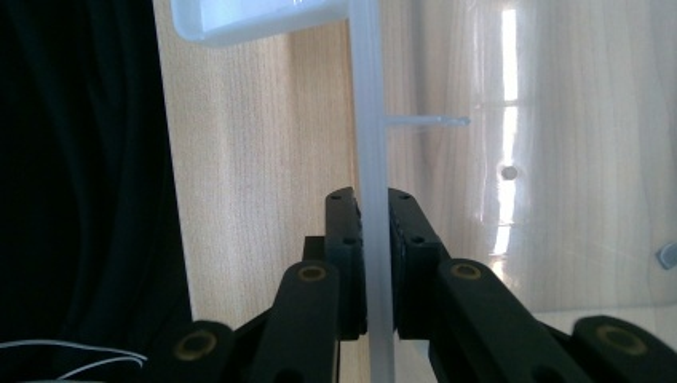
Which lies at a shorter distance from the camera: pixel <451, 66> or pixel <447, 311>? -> pixel <447, 311>
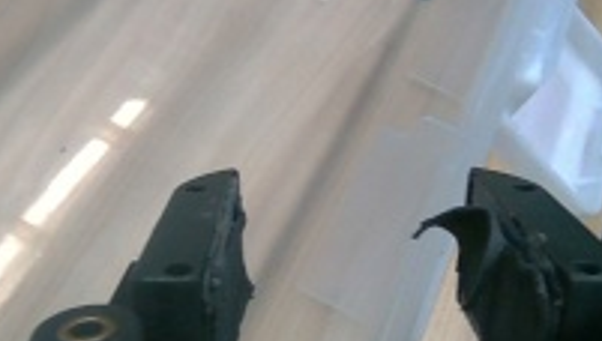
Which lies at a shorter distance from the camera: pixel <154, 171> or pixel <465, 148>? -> pixel <465, 148>
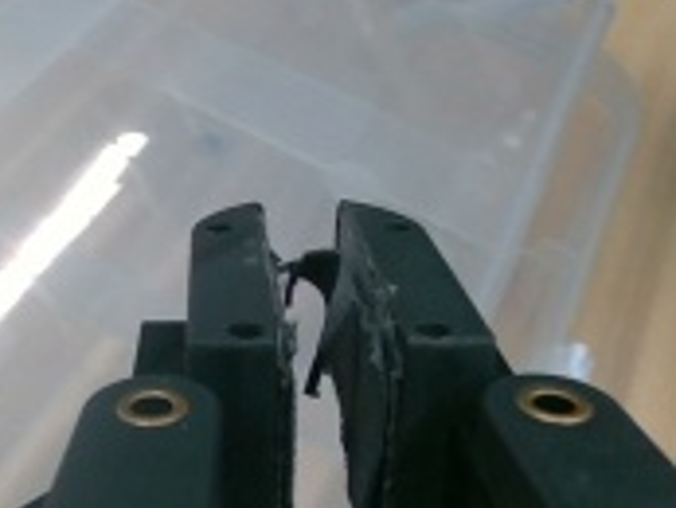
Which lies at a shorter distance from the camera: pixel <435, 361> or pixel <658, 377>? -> pixel <435, 361>
